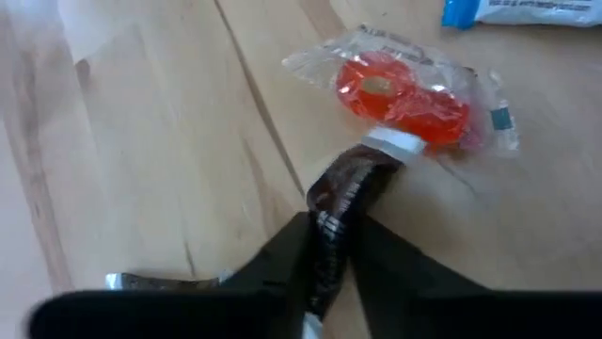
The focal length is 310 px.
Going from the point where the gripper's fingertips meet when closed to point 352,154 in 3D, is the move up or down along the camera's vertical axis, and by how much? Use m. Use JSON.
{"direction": "up", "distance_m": 0.024}

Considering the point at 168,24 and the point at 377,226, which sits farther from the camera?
the point at 168,24

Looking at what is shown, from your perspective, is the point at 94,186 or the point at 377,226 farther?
the point at 94,186

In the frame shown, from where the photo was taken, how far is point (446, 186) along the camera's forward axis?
9.9 centimetres

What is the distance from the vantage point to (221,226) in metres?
0.12

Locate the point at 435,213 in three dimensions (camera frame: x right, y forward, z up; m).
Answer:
(0.043, 0.099, -0.013)

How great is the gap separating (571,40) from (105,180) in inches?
7.35

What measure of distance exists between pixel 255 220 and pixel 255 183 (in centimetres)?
1.4

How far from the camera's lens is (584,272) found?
3.39 inches

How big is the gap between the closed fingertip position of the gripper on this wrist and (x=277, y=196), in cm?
2.3

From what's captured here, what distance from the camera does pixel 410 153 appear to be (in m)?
0.09

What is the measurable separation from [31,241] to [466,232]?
0.19 metres

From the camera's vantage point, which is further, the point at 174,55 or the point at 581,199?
the point at 174,55

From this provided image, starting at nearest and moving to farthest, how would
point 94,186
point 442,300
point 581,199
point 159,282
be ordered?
1. point 442,300
2. point 581,199
3. point 159,282
4. point 94,186

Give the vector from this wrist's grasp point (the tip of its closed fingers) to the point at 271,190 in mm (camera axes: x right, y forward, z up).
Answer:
(-22, 6, 12)

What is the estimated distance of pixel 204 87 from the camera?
132 millimetres

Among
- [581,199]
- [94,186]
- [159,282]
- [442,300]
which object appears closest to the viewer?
[442,300]

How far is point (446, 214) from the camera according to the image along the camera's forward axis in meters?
0.10

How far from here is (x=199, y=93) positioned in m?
0.13

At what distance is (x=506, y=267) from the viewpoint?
91 mm

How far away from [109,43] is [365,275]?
16.2cm

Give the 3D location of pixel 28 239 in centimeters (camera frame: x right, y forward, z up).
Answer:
(-13.4, 14.7, -3.3)

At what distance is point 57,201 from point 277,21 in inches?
5.28

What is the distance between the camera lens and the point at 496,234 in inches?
3.68

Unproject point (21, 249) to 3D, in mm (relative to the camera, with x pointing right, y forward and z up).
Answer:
(-138, 147, -37)

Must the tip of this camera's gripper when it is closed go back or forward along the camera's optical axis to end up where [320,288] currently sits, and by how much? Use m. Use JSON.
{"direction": "back", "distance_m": 0.021}
